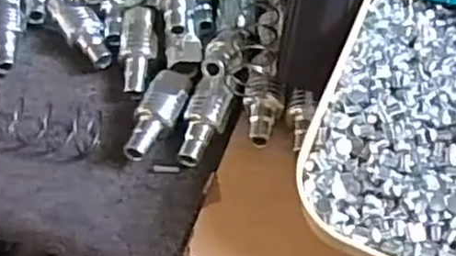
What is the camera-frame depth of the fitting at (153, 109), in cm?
32.9
